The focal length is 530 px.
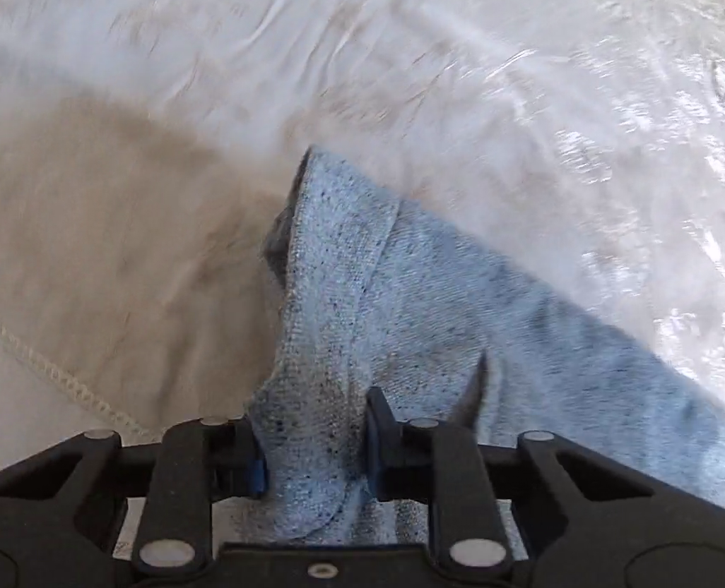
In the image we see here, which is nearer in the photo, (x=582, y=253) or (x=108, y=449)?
(x=108, y=449)

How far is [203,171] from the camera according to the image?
0.825 ft

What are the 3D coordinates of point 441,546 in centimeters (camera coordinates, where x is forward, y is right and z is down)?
(6.3, 1.1, 3.3)

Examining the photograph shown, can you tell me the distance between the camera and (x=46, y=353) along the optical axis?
0.187 meters

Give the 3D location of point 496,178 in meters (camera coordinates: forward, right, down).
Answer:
(0.318, 0.084, -0.071)

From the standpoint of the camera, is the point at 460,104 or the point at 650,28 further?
the point at 650,28

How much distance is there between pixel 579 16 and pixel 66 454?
638mm

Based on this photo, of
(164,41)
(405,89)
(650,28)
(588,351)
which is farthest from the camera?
(650,28)

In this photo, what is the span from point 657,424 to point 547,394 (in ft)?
0.243

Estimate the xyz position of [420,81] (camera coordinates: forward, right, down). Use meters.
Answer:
(0.341, 0.041, -0.145)

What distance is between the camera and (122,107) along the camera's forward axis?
0.254 meters

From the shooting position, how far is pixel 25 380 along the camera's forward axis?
0.179 meters

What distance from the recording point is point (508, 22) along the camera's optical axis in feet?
1.438

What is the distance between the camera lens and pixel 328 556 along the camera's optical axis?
0.062 metres

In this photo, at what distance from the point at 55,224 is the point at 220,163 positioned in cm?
8.9

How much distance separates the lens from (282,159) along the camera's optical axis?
0.270 metres

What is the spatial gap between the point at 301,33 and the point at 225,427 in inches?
12.01

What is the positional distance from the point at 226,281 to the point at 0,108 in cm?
17.0

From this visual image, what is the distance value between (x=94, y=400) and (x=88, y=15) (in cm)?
25.7

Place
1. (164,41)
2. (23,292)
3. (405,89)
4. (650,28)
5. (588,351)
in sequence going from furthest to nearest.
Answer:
(650,28), (405,89), (164,41), (588,351), (23,292)

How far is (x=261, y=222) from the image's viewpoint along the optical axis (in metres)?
0.248

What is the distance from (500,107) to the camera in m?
0.357

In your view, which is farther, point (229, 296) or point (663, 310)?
point (663, 310)
